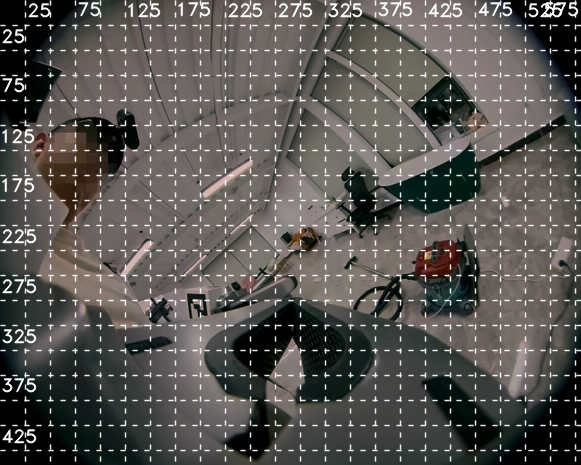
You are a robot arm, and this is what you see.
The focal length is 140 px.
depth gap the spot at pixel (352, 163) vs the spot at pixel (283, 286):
2.21 meters
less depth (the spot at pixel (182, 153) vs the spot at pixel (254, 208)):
The spot at pixel (182, 153)
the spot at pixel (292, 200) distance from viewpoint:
4.58 meters
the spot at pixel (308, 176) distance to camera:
3.56 meters
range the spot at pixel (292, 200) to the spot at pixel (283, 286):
4.55 meters
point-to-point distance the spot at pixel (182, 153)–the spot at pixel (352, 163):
2.92 meters
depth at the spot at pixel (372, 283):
1.34 meters
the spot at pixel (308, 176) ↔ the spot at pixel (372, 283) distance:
3.09 meters
